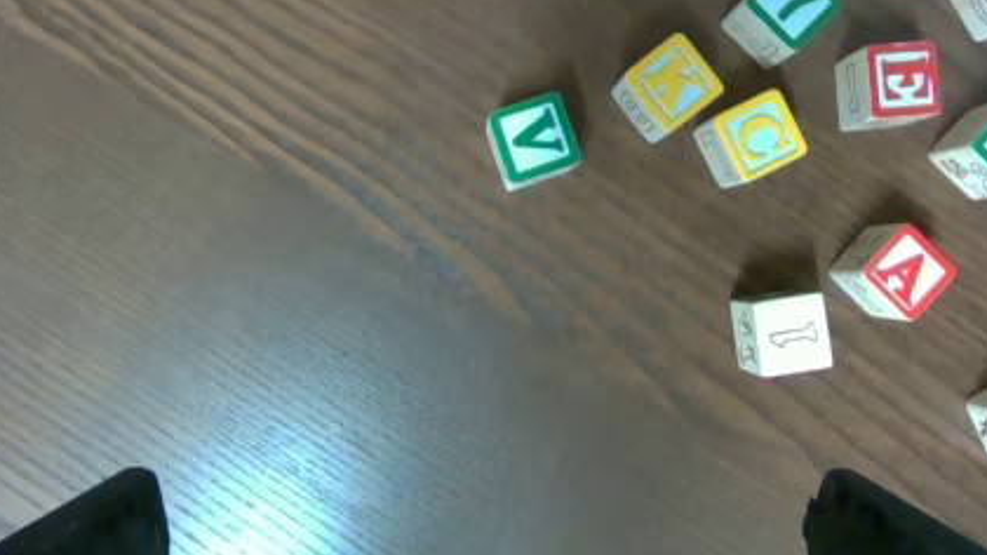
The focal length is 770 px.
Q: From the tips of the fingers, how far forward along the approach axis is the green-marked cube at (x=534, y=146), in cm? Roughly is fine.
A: 22
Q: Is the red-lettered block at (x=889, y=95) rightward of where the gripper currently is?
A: yes
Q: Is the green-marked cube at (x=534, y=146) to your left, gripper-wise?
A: no
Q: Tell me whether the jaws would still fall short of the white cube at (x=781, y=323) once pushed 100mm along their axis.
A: yes
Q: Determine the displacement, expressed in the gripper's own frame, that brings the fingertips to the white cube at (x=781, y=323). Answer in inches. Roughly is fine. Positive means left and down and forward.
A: -5, 4, 7
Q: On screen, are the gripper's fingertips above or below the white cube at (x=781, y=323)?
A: below
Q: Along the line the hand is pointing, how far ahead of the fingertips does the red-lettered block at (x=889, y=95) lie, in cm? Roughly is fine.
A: 23
